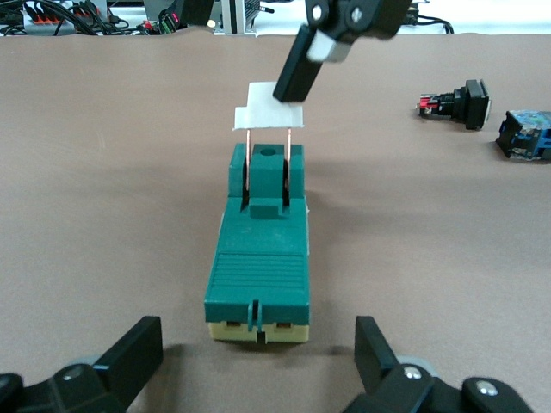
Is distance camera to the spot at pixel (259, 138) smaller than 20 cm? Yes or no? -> no
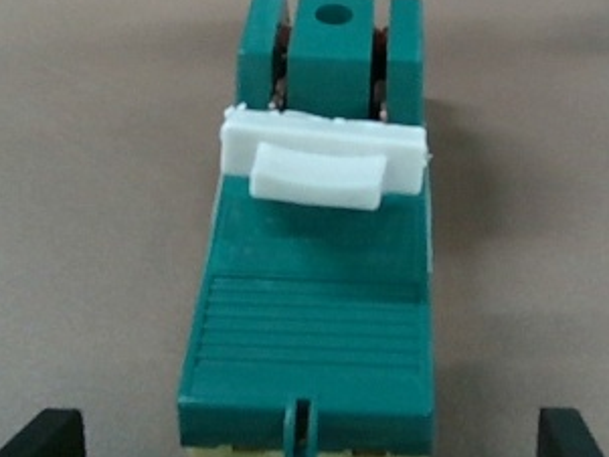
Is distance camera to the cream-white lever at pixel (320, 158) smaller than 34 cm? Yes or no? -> yes
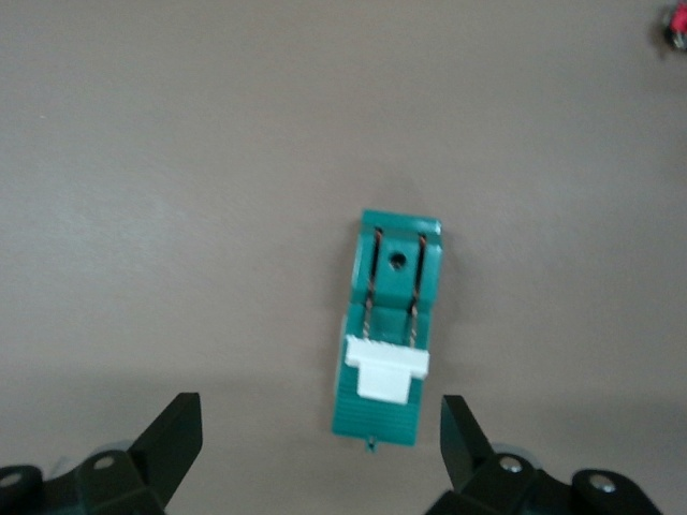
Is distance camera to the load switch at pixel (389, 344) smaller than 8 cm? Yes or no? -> no
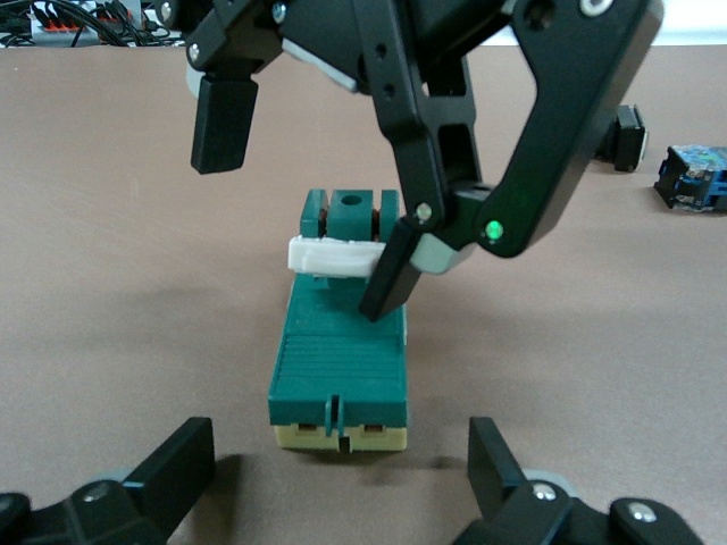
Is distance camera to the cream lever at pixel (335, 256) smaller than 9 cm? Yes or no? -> no
